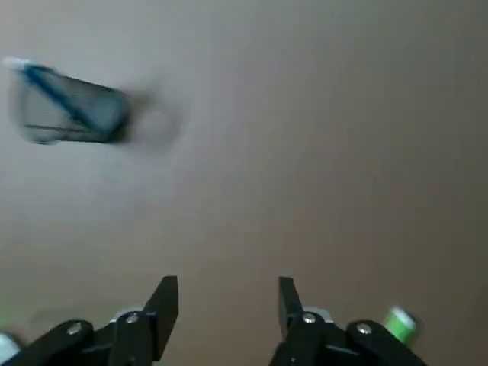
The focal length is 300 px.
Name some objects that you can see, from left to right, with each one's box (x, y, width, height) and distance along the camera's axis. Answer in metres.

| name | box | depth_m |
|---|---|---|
| blue pen | [3, 57, 101, 76] | 0.323 |
| black mesh pen holder | [15, 68, 115, 76] | 0.409 |
| green marker | [384, 307, 32, 37] | 0.317 |

